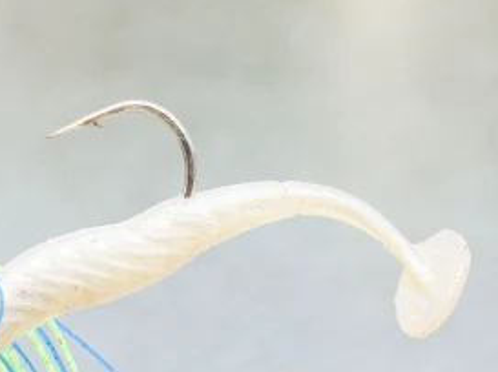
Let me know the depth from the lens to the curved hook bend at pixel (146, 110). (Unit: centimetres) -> 30.7 cm
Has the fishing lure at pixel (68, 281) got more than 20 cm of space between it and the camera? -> yes
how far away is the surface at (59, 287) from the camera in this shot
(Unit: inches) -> 12.0 in
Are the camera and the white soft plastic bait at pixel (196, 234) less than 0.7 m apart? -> yes
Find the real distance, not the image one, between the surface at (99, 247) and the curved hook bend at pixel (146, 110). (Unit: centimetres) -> 2.5 cm
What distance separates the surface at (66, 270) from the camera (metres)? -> 0.305 m
